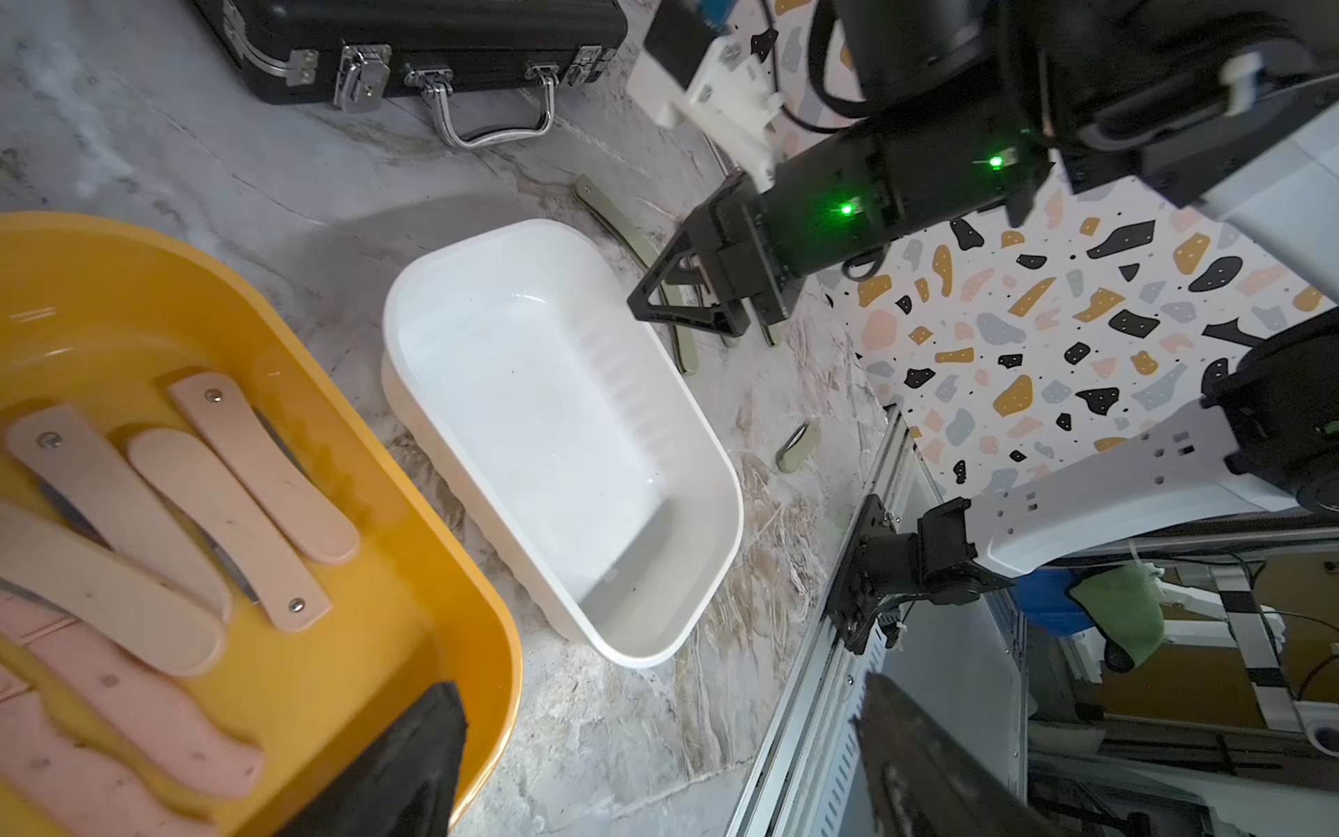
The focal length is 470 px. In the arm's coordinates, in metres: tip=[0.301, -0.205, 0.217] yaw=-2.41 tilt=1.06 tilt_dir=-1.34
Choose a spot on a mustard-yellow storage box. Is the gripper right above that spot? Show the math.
Mustard-yellow storage box: pixel (499, 651)
Spot straight below the gripper: (403, 668)
Offset right in the image ≈ 0.027 m
Offset up in the image ≈ 0.006 m
Image right, in the arm's axes = (cos(yaw), sin(yaw)) = (cos(-2.41), sin(-2.41)) = (-0.744, -0.668)
Image up, in the arm's axes = (-sin(yaw), cos(yaw)) = (0.668, -0.744)
Move = offset right × image right + offset up × image up = 0.027 × (-0.744, -0.668) + 0.006 × (0.668, -0.744) = (-0.016, -0.022) m
Goal = tip + move = (0.301, -0.205) + (-0.016, -0.022) = (0.285, -0.227) m
Length of the move = √((-0.016)² + (-0.022)²) = 0.027 m
Lined up (within 0.02 m)? 0.027 ≥ 0.02, so no
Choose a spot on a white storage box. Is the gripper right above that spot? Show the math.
White storage box: pixel (406, 305)
Spot straight below the gripper: (403, 668)
Offset right in the image ≈ -0.042 m
Offset up in the image ≈ 0.156 m
Image right, in the arm's axes = (cos(yaw), sin(yaw)) = (cos(-2.41), sin(-2.41)) = (-0.744, -0.668)
Image up, in the arm's axes = (-sin(yaw), cos(yaw)) = (0.668, -0.744)
Move = offset right × image right + offset up × image up = -0.042 × (-0.744, -0.668) + 0.156 × (0.668, -0.744) = (0.135, -0.088) m
Goal = tip + move = (0.301, -0.205) + (0.135, -0.088) = (0.436, -0.293) m
Length of the move = √(0.135² + (-0.088)²) = 0.161 m
Lined up (within 0.02 m)? 0.161 ≥ 0.02, so no
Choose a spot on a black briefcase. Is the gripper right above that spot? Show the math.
Black briefcase: pixel (406, 36)
Spot straight below the gripper: (403, 668)
Offset right in the image ≈ -0.073 m
Offset up in the image ≈ 0.308 m
Image right, in the arm's axes = (cos(yaw), sin(yaw)) = (cos(-2.41), sin(-2.41)) = (-0.744, -0.668)
Image up, in the arm's axes = (-sin(yaw), cos(yaw)) = (0.668, -0.744)
Move = offset right × image right + offset up × image up = -0.073 × (-0.744, -0.668) + 0.308 × (0.668, -0.744) = (0.260, -0.180) m
Goal = tip + move = (0.301, -0.205) + (0.260, -0.180) = (0.561, -0.385) m
Length of the move = √(0.260² + (-0.180)²) = 0.316 m
Lined up (within 0.02 m)? 0.316 ≥ 0.02, so no
